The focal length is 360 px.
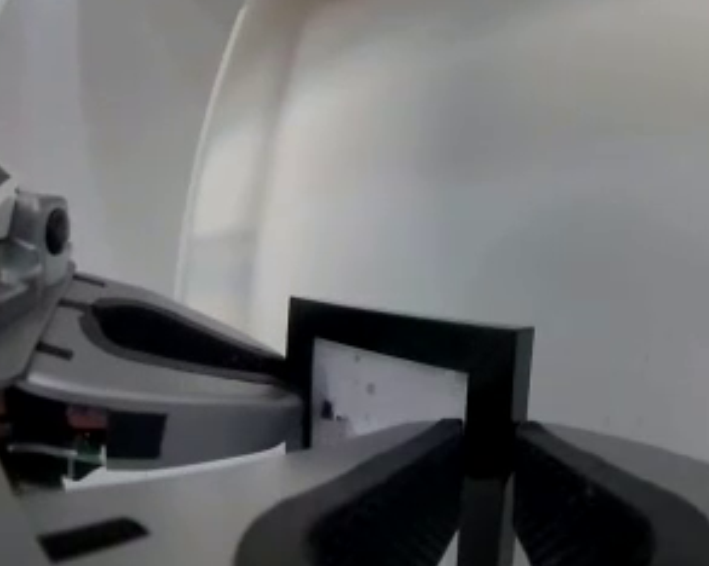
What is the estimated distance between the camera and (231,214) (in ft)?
1.687

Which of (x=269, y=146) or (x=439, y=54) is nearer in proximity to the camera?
(x=439, y=54)

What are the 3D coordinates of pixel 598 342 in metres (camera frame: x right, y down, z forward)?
(0.124, 0.034, 0.160)

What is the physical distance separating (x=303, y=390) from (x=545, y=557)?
0.380 ft

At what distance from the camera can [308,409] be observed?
6.52 inches

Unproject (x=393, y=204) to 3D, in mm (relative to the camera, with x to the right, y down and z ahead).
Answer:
(28, -61, 284)

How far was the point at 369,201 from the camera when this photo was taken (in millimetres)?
305

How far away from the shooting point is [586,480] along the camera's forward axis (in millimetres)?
65

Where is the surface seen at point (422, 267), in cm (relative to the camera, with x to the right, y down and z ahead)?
(4.7, -1.1, 25.6)

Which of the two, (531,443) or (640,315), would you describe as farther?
(640,315)

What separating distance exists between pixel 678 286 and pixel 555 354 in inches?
3.02

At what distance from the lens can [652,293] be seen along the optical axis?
0.140m

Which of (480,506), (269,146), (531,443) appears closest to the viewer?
(531,443)

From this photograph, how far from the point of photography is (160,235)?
0.365 metres

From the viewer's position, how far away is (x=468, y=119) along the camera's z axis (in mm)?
236

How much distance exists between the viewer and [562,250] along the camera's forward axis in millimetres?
179

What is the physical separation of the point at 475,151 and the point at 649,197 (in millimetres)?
121

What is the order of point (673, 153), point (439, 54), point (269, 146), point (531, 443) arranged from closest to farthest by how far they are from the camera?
point (531, 443) → point (673, 153) → point (439, 54) → point (269, 146)

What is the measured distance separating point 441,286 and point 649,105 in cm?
17.4

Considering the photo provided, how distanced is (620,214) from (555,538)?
159mm

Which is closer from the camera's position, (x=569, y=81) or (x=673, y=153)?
(x=673, y=153)

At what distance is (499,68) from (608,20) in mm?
83

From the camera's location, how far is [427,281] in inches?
9.93
